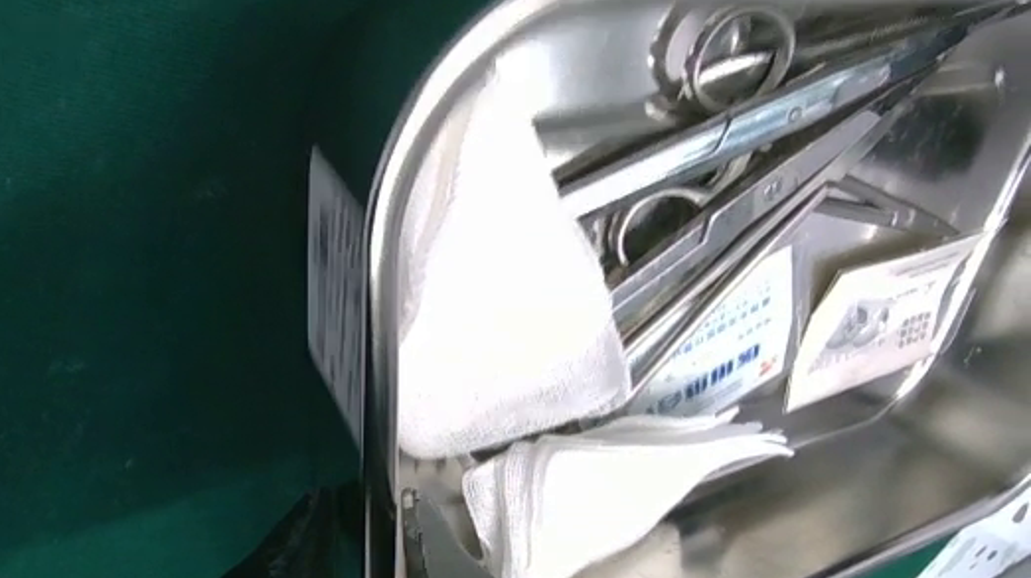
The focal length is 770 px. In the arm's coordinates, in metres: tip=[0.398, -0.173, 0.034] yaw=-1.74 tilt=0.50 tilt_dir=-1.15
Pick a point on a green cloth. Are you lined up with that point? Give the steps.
Green cloth: pixel (50, 407)
Going straight down, the gripper lands at: (338, 446)
Gap right in the picture ≈ -0.051 m
Gap up in the picture ≈ 0.025 m
Picture right, in the arm's axes = (cos(yaw), sin(yaw)) = (cos(-1.74), sin(-1.74)) = (-0.168, -0.986)
Picture up, in the arm's axes = (-sin(yaw), cos(yaw)) = (0.986, -0.168)
Move = gap right × picture right + gap up × picture up = -0.051 × (-0.168, -0.986) + 0.025 × (0.986, -0.168) = (0.033, 0.046) m
Target = tip + move = (0.398, -0.173) + (0.033, 0.046) = (0.431, -0.127) m
Distance to move = √(0.033² + 0.046²) = 0.057 m
Lined up (within 0.02 m)? 0.057 ≥ 0.02, so no
